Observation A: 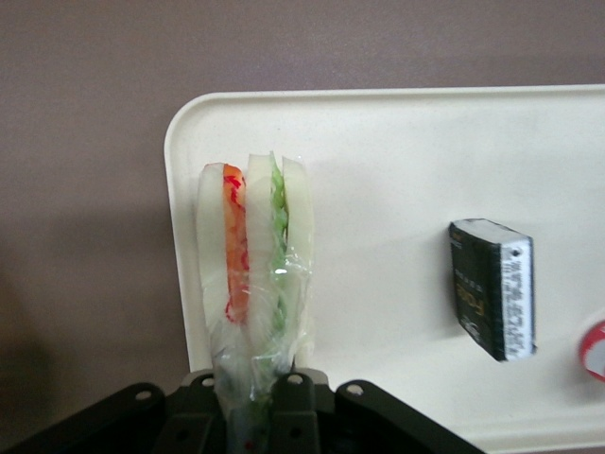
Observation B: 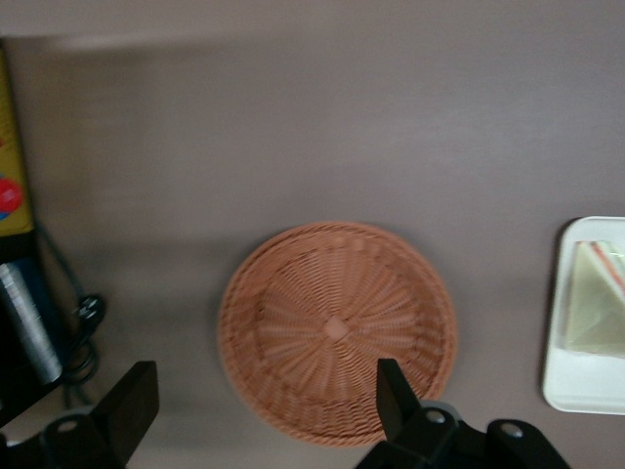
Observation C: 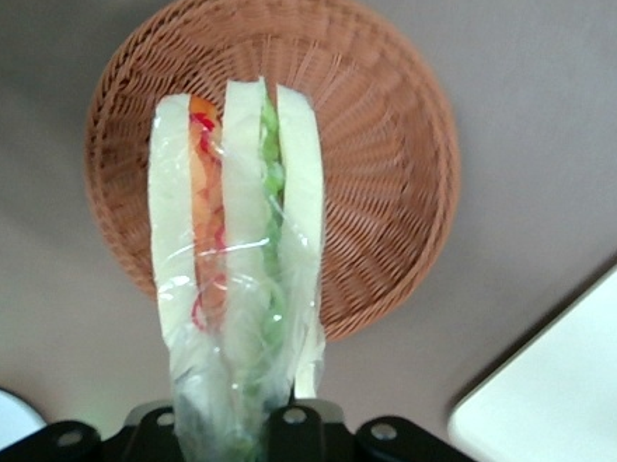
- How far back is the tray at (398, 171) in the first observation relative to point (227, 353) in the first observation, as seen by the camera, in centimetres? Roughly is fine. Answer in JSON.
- {"answer_cm": 11}
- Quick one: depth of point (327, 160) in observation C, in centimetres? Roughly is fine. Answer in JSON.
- {"answer_cm": 45}
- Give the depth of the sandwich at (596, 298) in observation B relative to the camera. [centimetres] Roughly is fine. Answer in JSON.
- {"answer_cm": 49}
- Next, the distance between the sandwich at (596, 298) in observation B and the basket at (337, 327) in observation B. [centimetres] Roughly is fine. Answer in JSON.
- {"answer_cm": 34}
